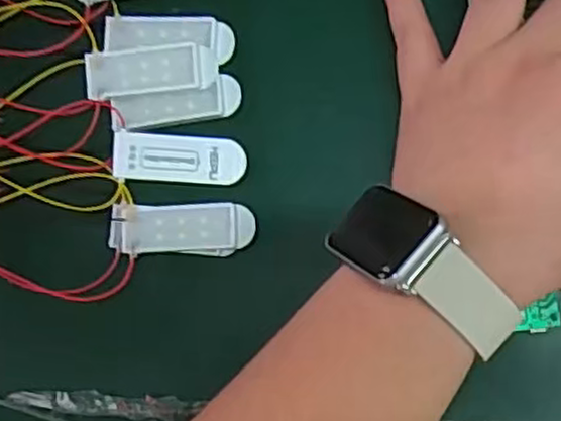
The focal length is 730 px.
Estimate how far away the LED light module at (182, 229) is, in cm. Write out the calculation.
Edge pixels: (109, 229), (256, 229)
True size ~ 6.4 cm
Size in pixels = 256 - 109 = 147 px
Distance = focal length * true size / size in pixels = 730 * 6.4 / 147 = 31.8 cm
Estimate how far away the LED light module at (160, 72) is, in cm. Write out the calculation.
Edge pixels: (85, 78), (218, 65)
True size ~ 5.9 cm
Size in pixels = sqrt((218 - 85)**2 + (78 - 65)**2) = 134 px
Distance = focal length * true size / size in pixels = 730 * 5.9 / 134 = 32.1 cm
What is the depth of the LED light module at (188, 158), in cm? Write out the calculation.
Edge pixels: (112, 154), (247, 163)
True size ~ 5.9 cm
Size in pixels = sqrt((247 - 112)**2 + (163 - 154)**2) = 135 px
Distance = focal length * true size / size in pixels = 730 * 5.9 / 135 = 31.9 cm
